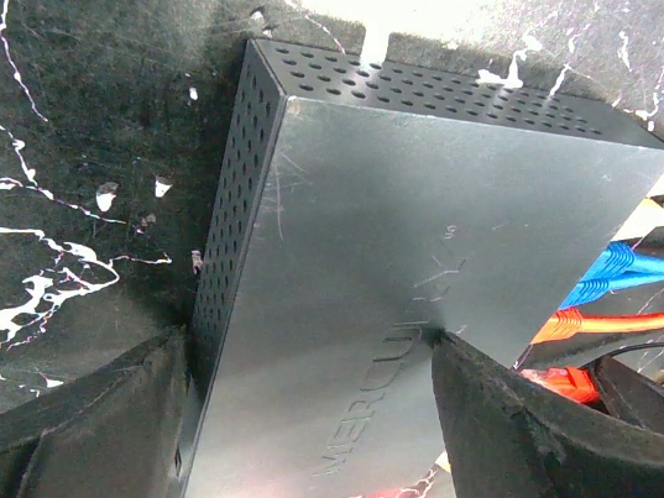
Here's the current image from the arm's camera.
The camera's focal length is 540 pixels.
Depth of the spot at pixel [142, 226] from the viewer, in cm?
~12.1 cm
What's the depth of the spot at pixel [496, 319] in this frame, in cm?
~14.9 cm
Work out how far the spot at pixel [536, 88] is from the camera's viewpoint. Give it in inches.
~5.2 in
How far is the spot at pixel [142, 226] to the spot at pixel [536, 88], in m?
~0.099 m
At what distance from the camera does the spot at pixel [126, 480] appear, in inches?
~3.8 in
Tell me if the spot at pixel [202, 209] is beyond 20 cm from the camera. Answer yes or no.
No
